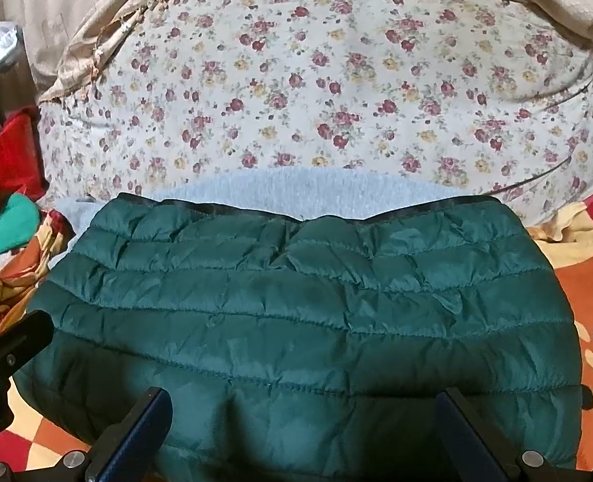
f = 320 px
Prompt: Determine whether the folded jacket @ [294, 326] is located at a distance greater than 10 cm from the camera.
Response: yes

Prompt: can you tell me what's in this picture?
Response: a dark green quilted piece that looks like a folded puffer jacket sits in front of a floral cloth, with some colorful fabric at the sides and black gripper parts at the edges.

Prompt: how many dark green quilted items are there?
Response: there's just one.

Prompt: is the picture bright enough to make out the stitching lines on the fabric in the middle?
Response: yes, it's lit well enough that the stitching lines are easy to see.

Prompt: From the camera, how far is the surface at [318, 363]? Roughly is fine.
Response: about 15 cm

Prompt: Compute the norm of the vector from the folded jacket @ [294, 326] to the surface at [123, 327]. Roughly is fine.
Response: about 12 cm

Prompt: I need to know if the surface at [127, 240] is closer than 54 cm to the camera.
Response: yes

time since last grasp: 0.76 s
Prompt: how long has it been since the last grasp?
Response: 0.76 s

